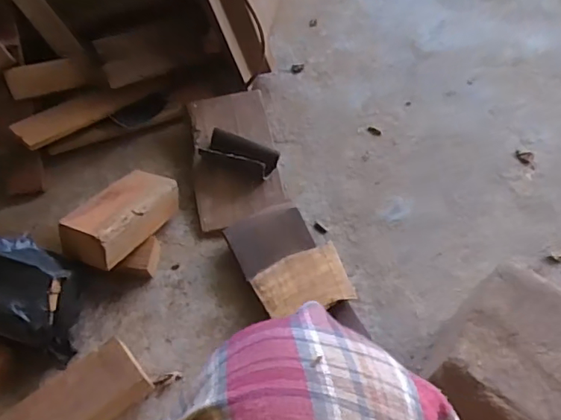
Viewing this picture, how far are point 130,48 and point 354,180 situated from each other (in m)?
0.378

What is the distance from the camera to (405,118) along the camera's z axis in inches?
32.39

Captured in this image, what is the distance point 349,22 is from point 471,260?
1.638ft

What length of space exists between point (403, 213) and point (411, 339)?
0.178m

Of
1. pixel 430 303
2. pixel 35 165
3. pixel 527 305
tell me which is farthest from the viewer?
pixel 35 165

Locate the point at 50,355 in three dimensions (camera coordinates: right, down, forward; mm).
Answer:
(-259, 164, 609)

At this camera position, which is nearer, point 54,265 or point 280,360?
point 280,360

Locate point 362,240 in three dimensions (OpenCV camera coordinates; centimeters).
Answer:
(10.9, 4.1, 72.0)

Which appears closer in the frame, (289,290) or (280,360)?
(280,360)

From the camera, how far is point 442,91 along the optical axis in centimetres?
85.2

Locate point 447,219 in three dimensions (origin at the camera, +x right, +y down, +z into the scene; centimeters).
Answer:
(22.7, 1.3, 73.4)

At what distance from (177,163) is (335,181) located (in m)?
0.233

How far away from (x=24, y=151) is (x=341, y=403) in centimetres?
70.4

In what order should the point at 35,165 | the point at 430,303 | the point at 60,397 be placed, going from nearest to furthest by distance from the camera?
the point at 60,397, the point at 430,303, the point at 35,165

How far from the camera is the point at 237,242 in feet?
2.246

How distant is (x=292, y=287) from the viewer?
0.644m

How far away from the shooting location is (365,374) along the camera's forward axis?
0.608ft

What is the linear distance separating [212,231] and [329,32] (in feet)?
1.472

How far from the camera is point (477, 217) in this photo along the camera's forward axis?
0.735 m

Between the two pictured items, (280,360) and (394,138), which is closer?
(280,360)

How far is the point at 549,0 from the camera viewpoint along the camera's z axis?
998mm

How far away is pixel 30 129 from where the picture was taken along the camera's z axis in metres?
0.725

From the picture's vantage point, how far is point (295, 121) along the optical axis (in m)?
0.830
